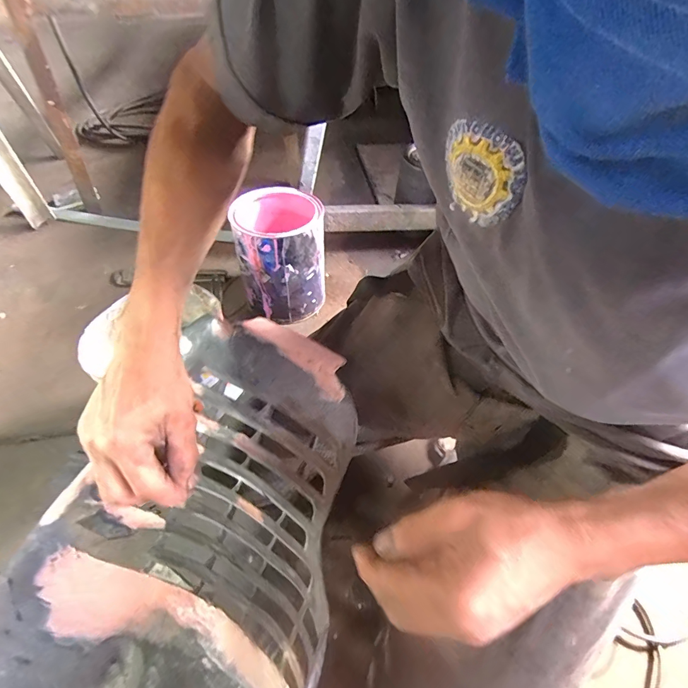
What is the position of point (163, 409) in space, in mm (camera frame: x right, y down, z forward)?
(-133, 48, 284)

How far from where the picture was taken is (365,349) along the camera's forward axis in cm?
42.2

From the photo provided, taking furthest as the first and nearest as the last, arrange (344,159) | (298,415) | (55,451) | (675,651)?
(344,159) → (55,451) → (675,651) → (298,415)

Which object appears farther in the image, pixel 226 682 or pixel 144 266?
pixel 226 682

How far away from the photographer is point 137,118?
1348 mm

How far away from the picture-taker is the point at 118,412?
0.873 feet

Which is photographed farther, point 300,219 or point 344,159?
point 344,159

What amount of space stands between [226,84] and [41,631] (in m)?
0.510

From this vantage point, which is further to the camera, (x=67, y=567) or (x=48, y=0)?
(x=48, y=0)

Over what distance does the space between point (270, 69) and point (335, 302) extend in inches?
22.29

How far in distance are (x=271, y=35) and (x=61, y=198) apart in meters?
1.045

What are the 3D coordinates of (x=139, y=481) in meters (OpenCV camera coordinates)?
(-0.144, 0.097, 0.271)

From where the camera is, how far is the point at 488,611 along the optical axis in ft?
0.689

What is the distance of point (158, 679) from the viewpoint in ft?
1.272

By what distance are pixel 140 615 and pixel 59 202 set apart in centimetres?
103.5

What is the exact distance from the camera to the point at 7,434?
0.608 m

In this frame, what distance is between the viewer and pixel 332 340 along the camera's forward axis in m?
0.445

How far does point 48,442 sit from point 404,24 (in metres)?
0.696

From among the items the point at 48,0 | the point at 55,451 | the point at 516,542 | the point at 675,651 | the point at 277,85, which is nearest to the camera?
the point at 516,542

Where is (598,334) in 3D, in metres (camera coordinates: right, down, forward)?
(0.135, -0.005, 0.206)

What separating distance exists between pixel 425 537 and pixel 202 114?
1.155 feet

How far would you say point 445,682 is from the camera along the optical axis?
1.028 ft

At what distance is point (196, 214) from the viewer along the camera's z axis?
31.8 centimetres
